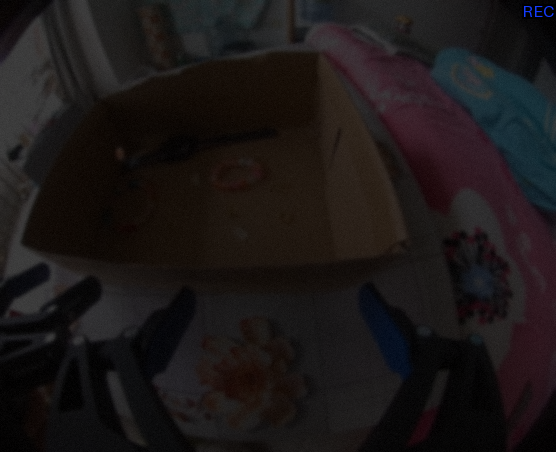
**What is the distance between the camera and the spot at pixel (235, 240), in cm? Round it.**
20 cm.

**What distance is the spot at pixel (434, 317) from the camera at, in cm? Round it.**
14 cm.

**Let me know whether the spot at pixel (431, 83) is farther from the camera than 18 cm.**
Yep.

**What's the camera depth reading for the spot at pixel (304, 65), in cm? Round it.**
18 cm.

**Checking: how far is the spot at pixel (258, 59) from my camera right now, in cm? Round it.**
18 cm.

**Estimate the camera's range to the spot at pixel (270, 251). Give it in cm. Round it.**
20 cm.

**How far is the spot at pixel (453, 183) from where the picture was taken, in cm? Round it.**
19 cm.

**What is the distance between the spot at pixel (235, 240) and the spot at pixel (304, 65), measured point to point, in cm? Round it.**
20 cm.

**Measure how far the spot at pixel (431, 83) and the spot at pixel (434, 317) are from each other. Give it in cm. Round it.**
55 cm.

